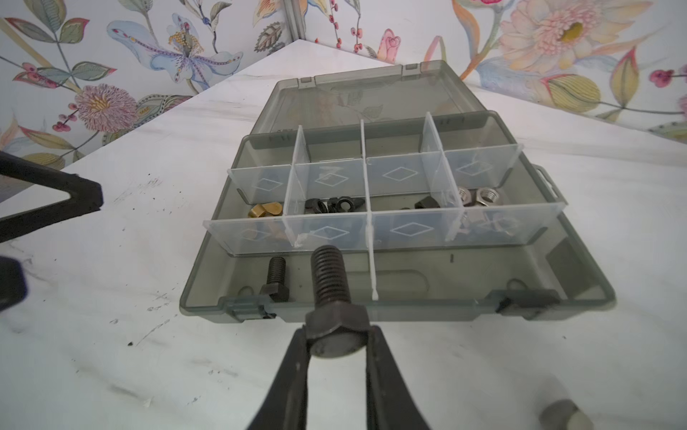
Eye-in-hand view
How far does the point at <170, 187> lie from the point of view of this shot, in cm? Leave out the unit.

33.8

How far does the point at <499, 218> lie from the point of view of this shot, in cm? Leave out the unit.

19.2

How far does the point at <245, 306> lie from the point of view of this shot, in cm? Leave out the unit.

17.6

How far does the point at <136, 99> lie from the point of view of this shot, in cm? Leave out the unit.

48.0

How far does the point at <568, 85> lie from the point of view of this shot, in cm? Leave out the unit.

34.0

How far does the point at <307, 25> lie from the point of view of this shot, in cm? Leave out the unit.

61.3

